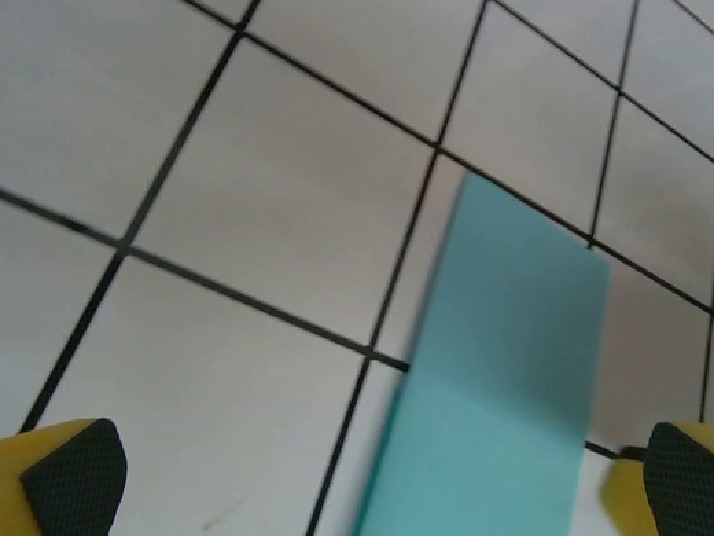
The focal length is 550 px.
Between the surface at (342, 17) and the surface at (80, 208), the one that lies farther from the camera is the surface at (342, 17).
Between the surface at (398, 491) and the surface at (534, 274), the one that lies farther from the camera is the surface at (534, 274).
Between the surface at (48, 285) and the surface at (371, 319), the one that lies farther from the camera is the surface at (371, 319).
